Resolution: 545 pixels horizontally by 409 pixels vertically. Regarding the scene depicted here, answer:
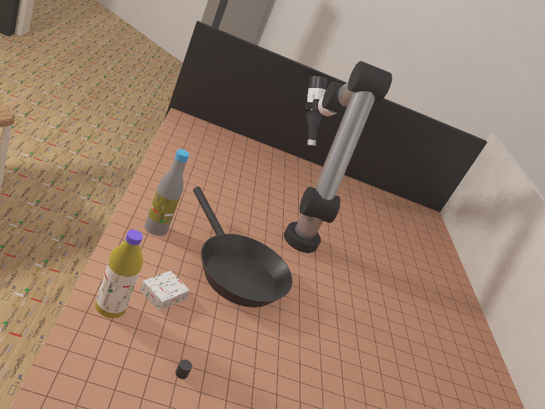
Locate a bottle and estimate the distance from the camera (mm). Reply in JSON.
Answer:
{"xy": [120, 276], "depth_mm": 1045}

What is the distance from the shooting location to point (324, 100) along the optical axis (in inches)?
63.90

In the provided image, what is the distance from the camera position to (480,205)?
1936mm

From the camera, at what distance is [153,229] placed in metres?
1.36

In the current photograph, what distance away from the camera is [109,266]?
1.05 meters

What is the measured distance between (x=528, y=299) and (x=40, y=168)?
205.7cm

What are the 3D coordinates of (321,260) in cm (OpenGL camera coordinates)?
(14.1, -16.0, -158.2)

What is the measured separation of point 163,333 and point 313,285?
480mm

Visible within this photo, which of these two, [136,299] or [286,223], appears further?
[286,223]

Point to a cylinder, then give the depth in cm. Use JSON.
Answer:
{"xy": [183, 369], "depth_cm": 103.8}

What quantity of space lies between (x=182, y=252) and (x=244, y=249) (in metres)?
0.17

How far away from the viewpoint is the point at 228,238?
1.42 meters

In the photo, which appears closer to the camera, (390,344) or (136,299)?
(136,299)

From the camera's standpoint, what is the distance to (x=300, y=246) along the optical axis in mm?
1562

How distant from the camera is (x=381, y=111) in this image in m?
2.00

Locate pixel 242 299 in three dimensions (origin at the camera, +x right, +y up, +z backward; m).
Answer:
(-0.069, -0.217, -1.255)

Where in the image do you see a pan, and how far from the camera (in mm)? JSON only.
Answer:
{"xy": [242, 266], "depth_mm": 1405}

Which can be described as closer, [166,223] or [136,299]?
[136,299]

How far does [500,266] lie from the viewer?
1702 millimetres

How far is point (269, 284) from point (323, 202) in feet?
0.93
